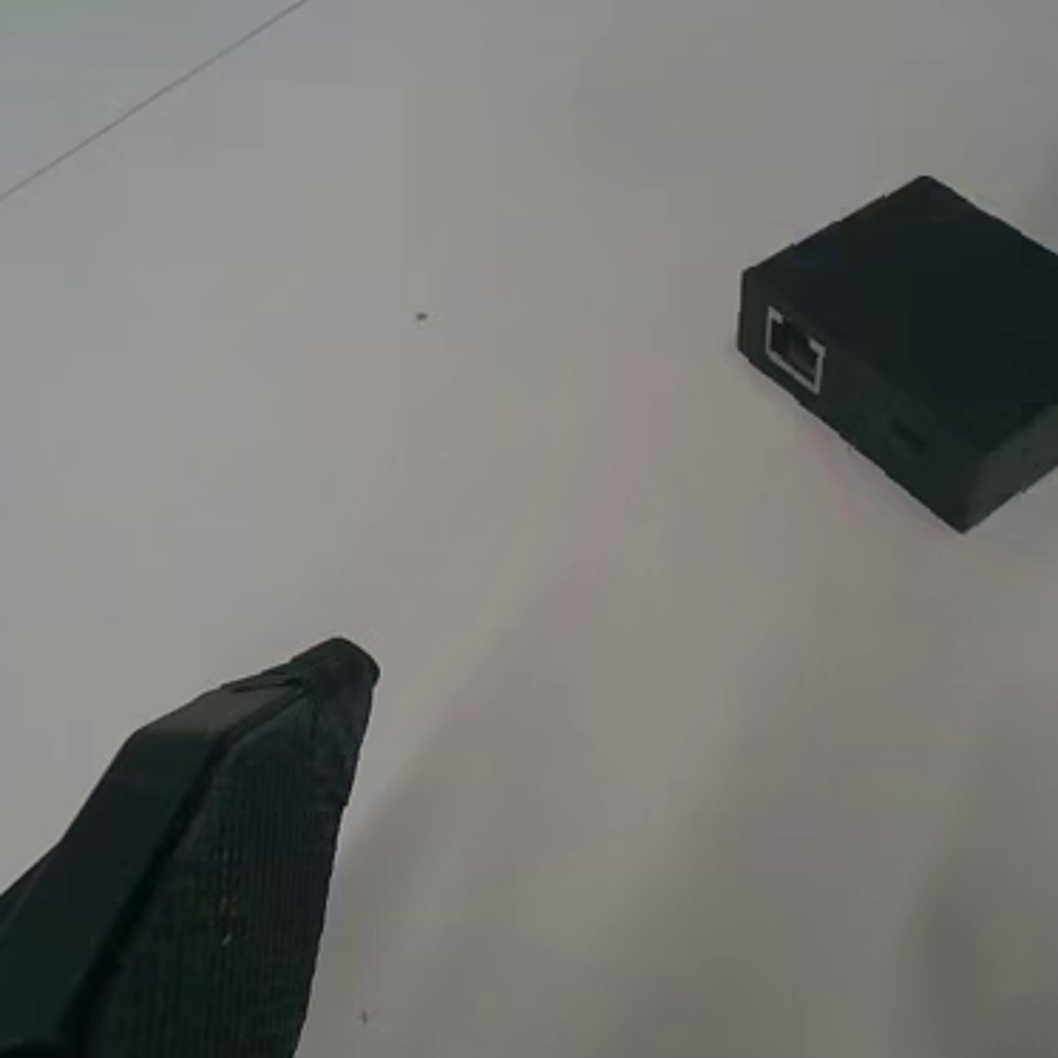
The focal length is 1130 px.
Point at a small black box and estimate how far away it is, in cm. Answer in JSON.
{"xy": [951, 344], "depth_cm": 18.5}
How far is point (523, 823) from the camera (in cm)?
15.2
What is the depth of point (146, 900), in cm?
6.2
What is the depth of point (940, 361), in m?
0.183
